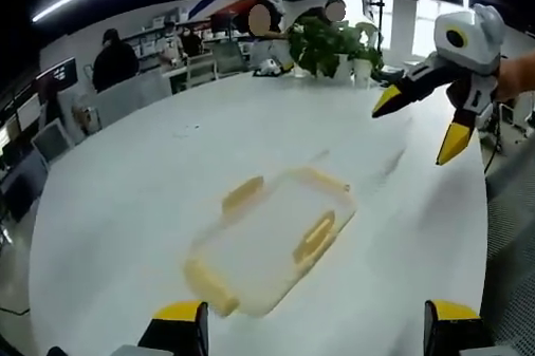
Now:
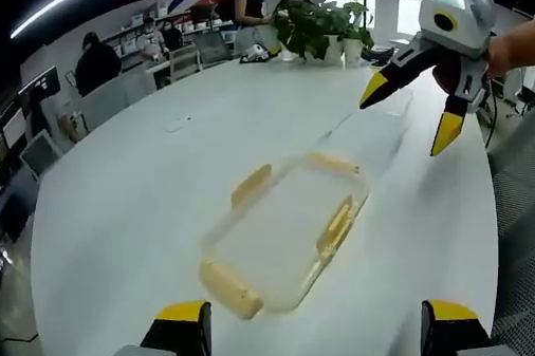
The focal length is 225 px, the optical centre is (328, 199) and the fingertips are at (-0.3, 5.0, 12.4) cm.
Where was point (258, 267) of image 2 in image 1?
[239, 270]
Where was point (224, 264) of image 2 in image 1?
[208, 265]
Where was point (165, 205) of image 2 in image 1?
[162, 206]
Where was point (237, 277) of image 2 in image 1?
[218, 277]
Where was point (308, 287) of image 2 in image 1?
[283, 294]
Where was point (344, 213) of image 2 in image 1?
[323, 227]
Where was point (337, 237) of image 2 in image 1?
[316, 249]
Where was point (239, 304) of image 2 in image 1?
[216, 302]
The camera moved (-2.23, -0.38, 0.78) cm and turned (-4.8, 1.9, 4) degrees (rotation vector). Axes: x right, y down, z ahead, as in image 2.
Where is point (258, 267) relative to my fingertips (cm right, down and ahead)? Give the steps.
In image 1: (239, 270)
Lens distortion: too large to triangulate
Estimated depth ≈ 18.3 cm
Right of the camera ≈ -6.1 cm
Down from the camera ≈ 5.9 cm
From the fingertips = (right, down, depth) − fingertips = (-6.1, 5.9, 18.3) − (-0.3, 5.0, 12.4) = (-5.8, 0.9, 5.9) cm
Is that point where the fingertips would close? no
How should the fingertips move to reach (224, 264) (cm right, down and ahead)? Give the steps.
In image 1: (208, 265)
Lens distortion: too large to triangulate
Estimated depth ≈ 18.3 cm
Right of the camera ≈ -9.4 cm
Down from the camera ≈ 5.9 cm
From the fingertips = (right, down, depth) − fingertips = (-9.4, 5.9, 18.3) − (-0.3, 5.0, 12.4) = (-9.1, 0.9, 5.9) cm
Is that point where the fingertips would close? no
